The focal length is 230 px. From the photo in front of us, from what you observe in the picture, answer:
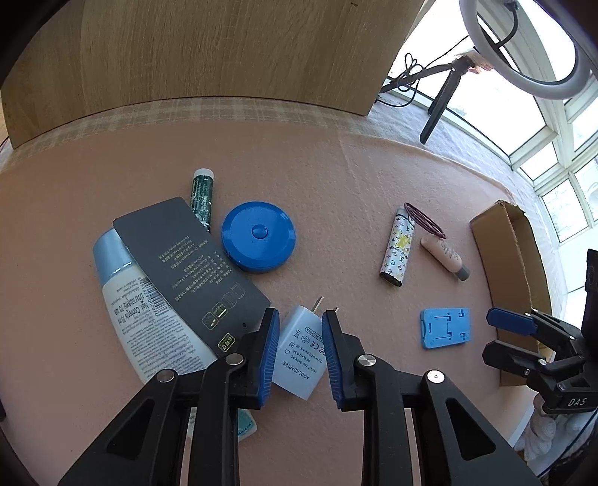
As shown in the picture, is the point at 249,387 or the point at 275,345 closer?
the point at 249,387

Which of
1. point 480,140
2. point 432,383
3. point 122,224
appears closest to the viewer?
point 432,383

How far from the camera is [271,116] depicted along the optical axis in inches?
8.63

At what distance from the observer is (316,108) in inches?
9.85

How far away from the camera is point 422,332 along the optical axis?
175 millimetres

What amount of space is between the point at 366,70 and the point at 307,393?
336 millimetres

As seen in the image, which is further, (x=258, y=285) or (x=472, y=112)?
(x=472, y=112)

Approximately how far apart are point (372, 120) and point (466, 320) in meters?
0.290

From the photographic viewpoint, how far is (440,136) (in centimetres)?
36.8

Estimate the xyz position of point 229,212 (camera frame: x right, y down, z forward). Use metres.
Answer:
(-0.048, -0.029, 0.148)

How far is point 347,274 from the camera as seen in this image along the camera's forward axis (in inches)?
6.80

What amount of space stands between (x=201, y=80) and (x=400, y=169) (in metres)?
0.257

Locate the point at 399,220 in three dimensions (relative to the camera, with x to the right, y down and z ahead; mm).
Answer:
(94, -33, 201)

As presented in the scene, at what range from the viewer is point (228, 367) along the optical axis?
2.89 inches

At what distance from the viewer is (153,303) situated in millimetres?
99

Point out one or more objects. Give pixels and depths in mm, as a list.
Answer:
- white tube [138, 318]: 93 mm
- green stick [202, 197]: 142 mm
- blue round case [258, 236]: 147 mm
- white power adapter [301, 354]: 119 mm
- dark card [186, 261]: 119 mm

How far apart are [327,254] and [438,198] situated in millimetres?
197

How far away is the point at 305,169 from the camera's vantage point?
20.0 centimetres
